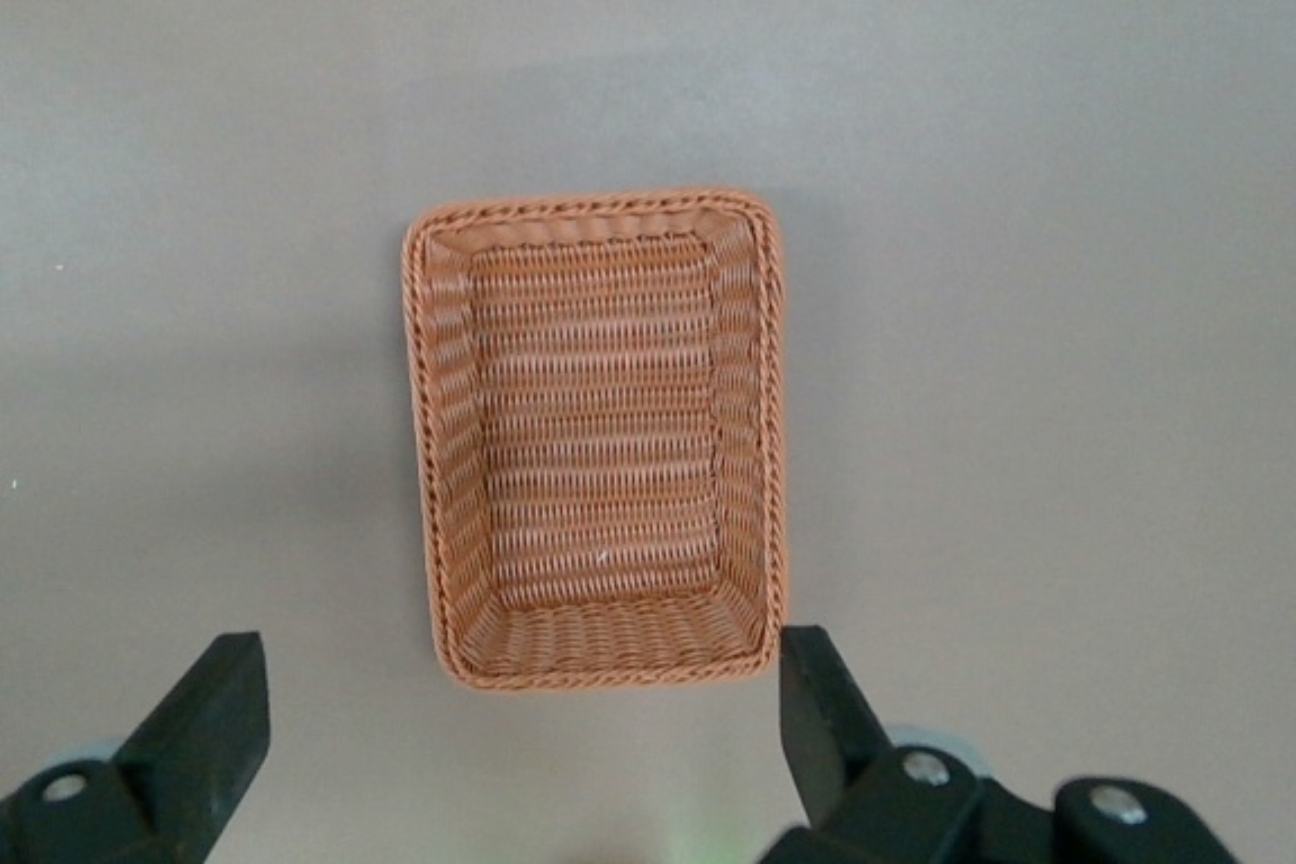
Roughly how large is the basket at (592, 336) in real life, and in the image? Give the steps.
True size: about 33.1 cm
Edges: (588, 197), (612, 685)
Size in pixels = sqrt((612 - 588)^2 + (685 - 197)^2) = 489 px
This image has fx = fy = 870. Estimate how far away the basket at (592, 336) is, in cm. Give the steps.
Depth = focal length * true size / size in pixels = 870 * 33.1 / 489 = 58.9 cm
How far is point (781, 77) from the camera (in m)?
0.59
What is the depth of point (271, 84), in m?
0.60
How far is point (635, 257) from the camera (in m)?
0.61
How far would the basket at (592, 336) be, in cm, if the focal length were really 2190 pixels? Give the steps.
Depth = focal length * true size / size in pixels = 2190 * 33.1 / 489 = 148.2 cm
